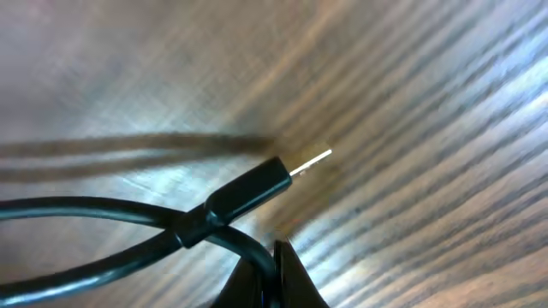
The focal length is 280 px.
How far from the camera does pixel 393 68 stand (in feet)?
0.256

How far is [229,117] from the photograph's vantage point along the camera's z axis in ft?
0.288

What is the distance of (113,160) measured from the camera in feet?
0.320

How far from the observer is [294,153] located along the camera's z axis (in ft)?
0.294

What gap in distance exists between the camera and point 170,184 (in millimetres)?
98

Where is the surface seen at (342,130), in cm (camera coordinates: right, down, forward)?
(2.2, -0.7, 8.5)

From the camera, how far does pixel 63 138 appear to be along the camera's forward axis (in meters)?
0.096

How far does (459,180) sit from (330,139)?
43 millimetres

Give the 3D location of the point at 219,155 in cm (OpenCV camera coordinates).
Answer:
(-1.7, 0.1, 9.2)

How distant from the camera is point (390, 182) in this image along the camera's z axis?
3.54 inches

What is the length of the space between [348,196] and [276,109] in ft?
0.124

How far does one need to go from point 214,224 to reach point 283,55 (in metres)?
0.052

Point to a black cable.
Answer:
(102, 210)

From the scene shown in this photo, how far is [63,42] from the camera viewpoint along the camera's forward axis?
85 mm

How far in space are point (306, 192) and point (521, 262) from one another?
0.078 metres
